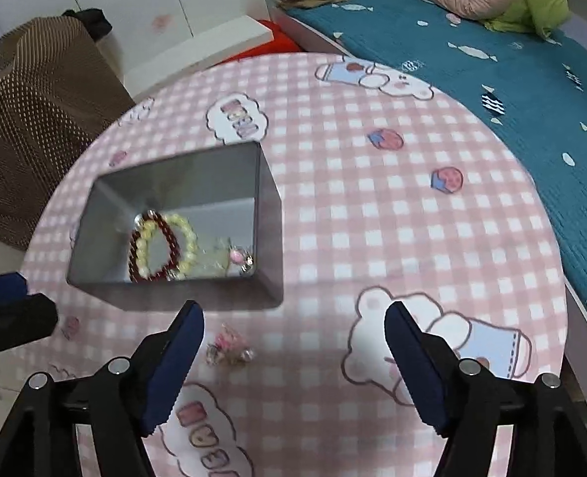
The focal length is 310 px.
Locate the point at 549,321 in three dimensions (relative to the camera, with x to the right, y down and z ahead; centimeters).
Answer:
(18.8, 6.3, 16.1)

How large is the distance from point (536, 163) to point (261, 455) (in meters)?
0.739

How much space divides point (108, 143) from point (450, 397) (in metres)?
0.425

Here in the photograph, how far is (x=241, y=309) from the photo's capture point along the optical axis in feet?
0.683

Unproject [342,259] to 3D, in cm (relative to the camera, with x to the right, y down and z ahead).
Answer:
(3.4, 1.5, 21.6)

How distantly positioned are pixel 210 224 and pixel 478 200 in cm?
22.1

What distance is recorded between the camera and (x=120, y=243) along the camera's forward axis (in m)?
0.238

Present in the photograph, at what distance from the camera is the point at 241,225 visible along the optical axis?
241 millimetres

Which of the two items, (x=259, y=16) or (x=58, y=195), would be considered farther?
(x=259, y=16)

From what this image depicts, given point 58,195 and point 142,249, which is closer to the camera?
point 142,249

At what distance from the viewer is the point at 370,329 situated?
0.191 m

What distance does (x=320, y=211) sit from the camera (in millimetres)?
237

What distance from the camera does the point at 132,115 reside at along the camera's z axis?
13.83 inches

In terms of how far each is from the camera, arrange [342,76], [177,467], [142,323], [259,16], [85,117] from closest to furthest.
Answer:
[177,467], [142,323], [342,76], [85,117], [259,16]

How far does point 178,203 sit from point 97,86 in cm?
75.9

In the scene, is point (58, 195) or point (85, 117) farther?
point (85, 117)

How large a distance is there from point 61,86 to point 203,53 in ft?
2.101

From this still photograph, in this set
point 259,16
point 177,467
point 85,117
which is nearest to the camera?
point 177,467

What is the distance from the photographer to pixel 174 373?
0.085 metres

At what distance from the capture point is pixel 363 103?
282 millimetres

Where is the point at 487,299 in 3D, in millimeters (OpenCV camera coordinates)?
(136, 44, 182)

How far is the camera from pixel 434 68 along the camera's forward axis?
0.699 m

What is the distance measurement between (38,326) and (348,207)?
0.701 feet
